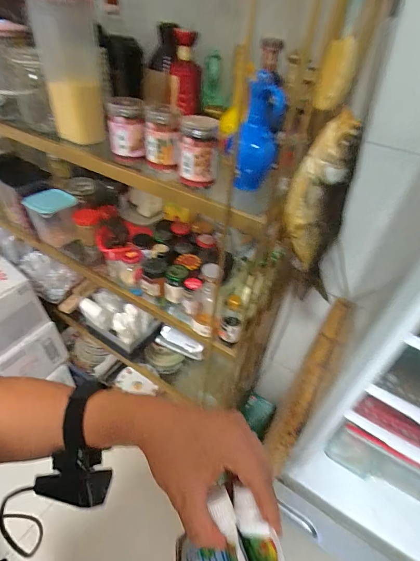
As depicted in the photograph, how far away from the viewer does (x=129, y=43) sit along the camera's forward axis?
2.488 feet

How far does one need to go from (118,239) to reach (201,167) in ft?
1.80

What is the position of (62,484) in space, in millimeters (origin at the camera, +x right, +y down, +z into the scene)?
(-136, 187, 279)

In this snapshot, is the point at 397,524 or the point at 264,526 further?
the point at 397,524

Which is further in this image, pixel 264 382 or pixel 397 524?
pixel 264 382

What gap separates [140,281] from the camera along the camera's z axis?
86.0 cm

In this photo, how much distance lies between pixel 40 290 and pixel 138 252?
59.9cm

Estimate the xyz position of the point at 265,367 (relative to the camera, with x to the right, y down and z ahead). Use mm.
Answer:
(234, 368, 1281)

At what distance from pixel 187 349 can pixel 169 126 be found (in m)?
0.80

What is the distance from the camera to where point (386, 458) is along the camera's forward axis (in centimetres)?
60.8

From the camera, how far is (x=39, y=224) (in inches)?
40.55

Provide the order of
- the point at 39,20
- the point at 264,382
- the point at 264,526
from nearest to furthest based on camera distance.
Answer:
the point at 264,526 < the point at 39,20 < the point at 264,382

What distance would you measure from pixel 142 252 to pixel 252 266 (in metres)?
0.33

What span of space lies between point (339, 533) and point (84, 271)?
3.058 ft

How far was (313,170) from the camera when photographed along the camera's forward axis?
0.52 meters

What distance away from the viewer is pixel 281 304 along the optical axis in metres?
1.03

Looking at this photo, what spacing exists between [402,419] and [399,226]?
0.43 meters

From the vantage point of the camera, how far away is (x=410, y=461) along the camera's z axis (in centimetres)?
59.4

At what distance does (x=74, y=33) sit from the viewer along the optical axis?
0.64m

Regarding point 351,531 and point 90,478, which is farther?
point 351,531

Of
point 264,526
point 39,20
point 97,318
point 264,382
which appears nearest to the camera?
point 264,526

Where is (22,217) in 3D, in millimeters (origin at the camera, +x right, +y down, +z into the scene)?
(-644, -217, 1040)

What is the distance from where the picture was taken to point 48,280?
1275 millimetres
